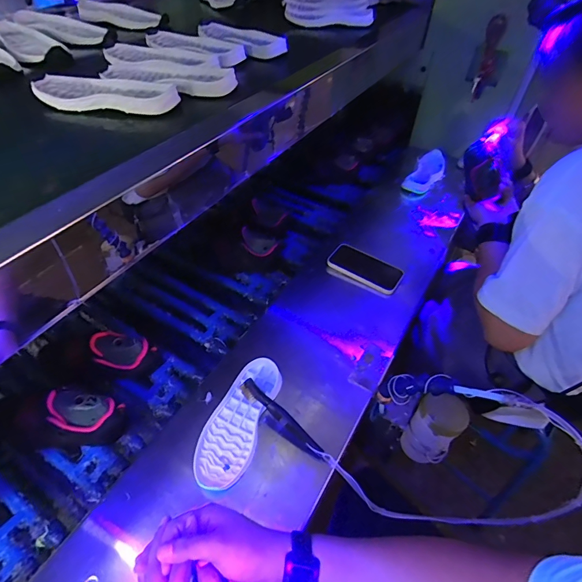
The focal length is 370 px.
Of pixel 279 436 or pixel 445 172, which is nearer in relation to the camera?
pixel 279 436

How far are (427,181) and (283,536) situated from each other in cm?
95.2

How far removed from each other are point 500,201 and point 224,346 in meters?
0.616

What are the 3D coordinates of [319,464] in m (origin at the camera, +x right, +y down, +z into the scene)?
(0.041, 0.247, 0.532)

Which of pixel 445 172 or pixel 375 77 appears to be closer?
pixel 375 77

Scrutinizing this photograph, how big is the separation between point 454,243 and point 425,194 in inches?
15.09

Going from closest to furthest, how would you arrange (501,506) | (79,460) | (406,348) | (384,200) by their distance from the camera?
(79,460)
(406,348)
(384,200)
(501,506)

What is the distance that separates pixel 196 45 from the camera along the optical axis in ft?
2.311

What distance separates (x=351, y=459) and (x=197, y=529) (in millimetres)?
421

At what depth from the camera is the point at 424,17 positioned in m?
1.014

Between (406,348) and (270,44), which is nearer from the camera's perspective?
(270,44)

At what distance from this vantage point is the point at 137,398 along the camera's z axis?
2.070ft

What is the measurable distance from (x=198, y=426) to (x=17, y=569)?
0.874 feet

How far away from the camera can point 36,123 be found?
50.9cm

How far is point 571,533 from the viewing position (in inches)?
48.47

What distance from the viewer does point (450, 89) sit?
112.2cm

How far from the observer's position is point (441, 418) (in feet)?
1.973

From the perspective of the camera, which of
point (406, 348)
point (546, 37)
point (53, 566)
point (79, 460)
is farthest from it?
point (406, 348)

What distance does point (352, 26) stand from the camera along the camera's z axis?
0.903m

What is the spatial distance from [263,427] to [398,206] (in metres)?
0.727

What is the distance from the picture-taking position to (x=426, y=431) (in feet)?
2.023

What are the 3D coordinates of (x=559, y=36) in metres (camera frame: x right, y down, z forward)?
(0.449, -0.426, 0.626)

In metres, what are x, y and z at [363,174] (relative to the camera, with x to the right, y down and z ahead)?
(0.224, -0.362, 1.160)
